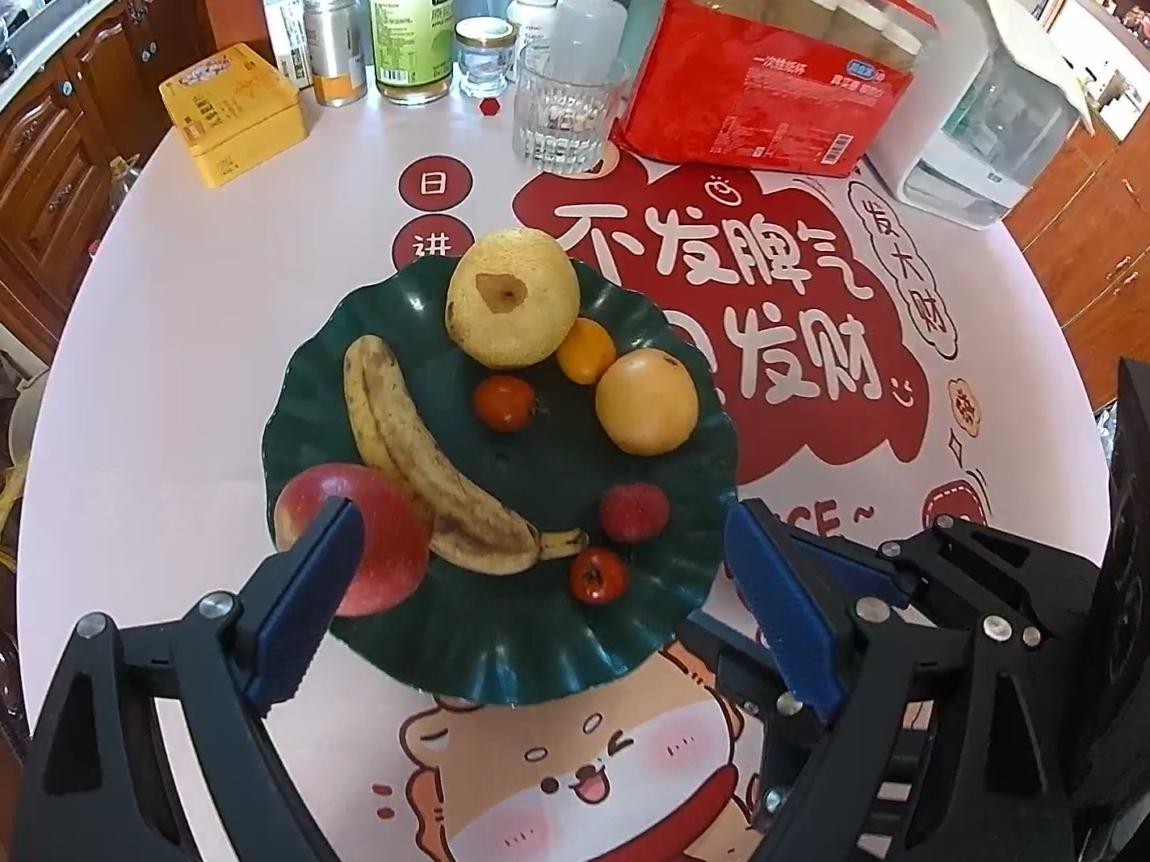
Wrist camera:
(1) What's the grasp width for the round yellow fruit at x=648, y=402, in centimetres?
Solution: 5.0
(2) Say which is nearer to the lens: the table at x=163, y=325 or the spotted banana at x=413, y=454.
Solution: spotted banana
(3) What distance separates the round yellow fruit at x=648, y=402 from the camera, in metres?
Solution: 0.229
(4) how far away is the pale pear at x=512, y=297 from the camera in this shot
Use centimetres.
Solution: 23.6
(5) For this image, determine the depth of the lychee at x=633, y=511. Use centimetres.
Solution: 22.0
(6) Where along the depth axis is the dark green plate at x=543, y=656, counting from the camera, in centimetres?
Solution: 19.9
